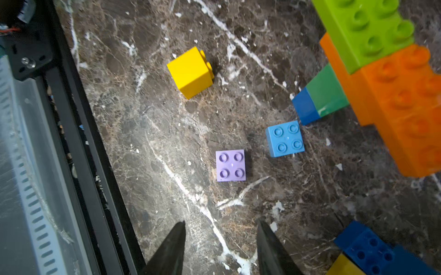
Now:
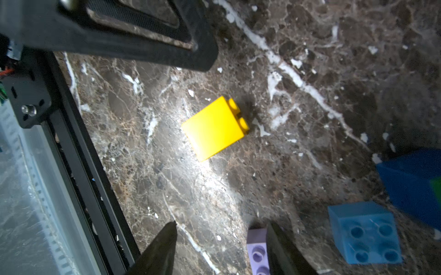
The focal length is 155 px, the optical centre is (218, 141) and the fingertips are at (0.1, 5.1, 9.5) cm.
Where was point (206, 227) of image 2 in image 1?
[179, 156]
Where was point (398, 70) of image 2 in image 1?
[299, 46]
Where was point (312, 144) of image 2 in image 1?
[255, 89]
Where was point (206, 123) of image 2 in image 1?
[184, 63]
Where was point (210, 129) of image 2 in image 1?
[186, 67]
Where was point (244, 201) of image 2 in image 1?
[209, 131]
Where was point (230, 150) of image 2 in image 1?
[201, 95]
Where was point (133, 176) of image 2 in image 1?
[120, 119]
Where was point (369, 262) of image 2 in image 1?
[287, 154]
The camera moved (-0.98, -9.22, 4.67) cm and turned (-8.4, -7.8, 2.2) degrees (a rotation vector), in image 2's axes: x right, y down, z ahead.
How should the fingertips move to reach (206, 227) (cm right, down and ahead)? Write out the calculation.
Same point in image 1: (179, 156)
Lens distortion: small
With the camera's turn undone = (179, 156) rotated by (8.4, 7.8, -2.2) degrees = (201, 134)
Shift in y = 134 - 227 = -93 px
Pixels from centre = 134 - 141 = -7 px
Depth = (focal length · move down - pixels from centre · move ahead) / shift = (155 · (-9.22) - (-7) · 4.67) / (-93) = (-1429.1 - (-32.69)) / (-93) = -1396.41 / (-93) = 15.0 cm
Right of the camera ≈ -1.2 cm
Down from the camera ≈ 7.8 cm
From the fingertips = (right, down, depth) - fingertips = (-1.2, 7.8, 15.0) - (0.1, 5.1, 9.5) = (-1.3, 2.7, 5.5) cm
Is that point where the fingertips would close? no
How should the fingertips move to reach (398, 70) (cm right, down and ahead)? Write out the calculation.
Same point in image 1: (299, 46)
Lens distortion: small
With the camera's turn undone = (299, 46) rotated by (8.4, 7.8, -2.2) degrees = (335, -4)
Shift in y = -4 - 70 = -74 px
Pixels from centre = -4 - 141 = -145 px
Depth = (focal length · move down - pixels from centre · move ahead) / shift = (155 · (-9.22) - (-145) · 4.67) / (-74) = (-1429.1 - (-677.15)) / (-74) = -751.95 / (-74) = 10.2 cm
Right of the camera ≈ 11.9 cm
Down from the camera ≈ -4.4 cm
From the fingertips = (right, down, depth) - fingertips = (11.9, -4.4, 10.2) - (0.1, 5.1, 9.5) = (11.8, -9.5, 0.7) cm
Is that point where the fingertips would close? no
